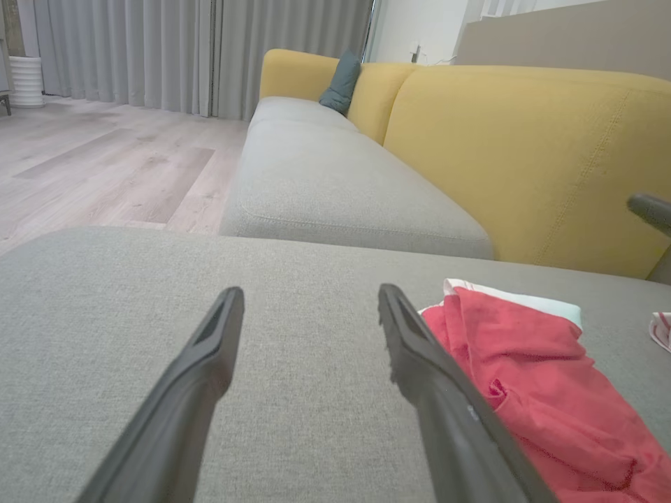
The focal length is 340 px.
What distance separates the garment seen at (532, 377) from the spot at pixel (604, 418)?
4.3 centimeters
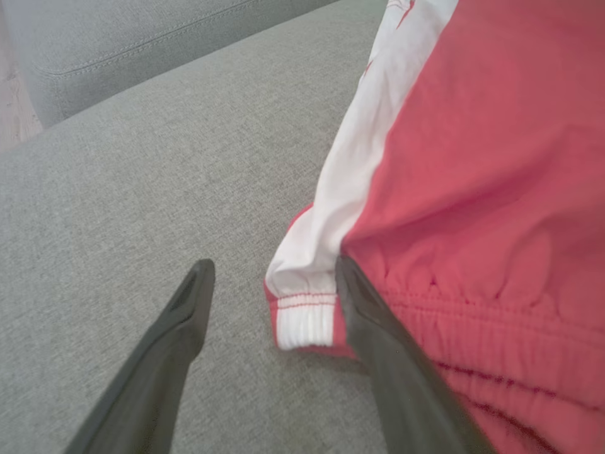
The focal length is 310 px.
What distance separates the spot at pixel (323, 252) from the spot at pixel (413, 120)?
8.5 centimeters
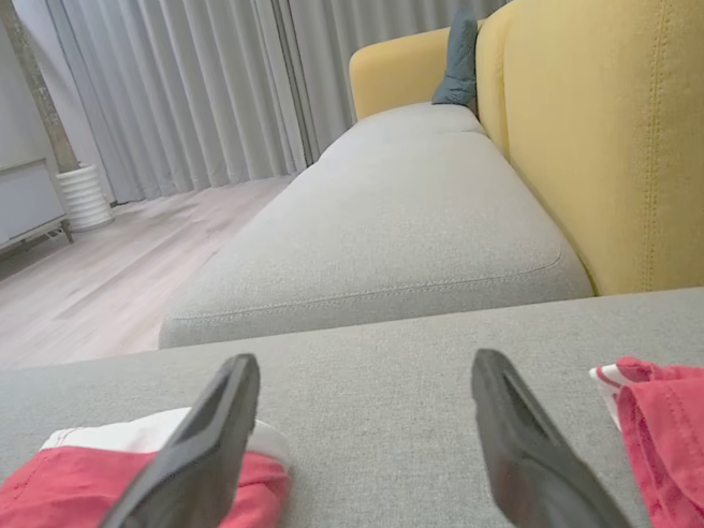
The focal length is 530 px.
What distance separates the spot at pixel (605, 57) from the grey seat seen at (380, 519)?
51.4 centimeters
